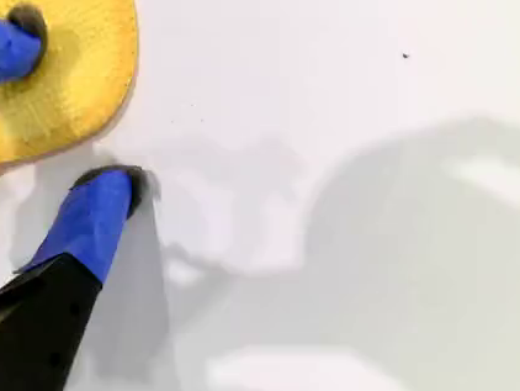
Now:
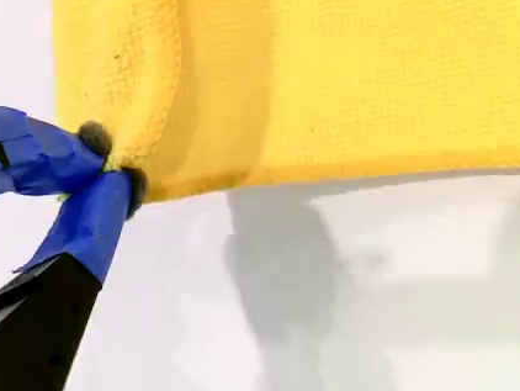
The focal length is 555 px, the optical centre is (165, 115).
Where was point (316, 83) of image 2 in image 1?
out of view
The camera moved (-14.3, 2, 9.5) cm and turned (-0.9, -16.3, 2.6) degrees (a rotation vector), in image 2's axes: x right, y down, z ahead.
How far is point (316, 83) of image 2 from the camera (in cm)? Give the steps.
Match in image 1: out of view, so can't triangulate
Depth ~ 15.3 cm
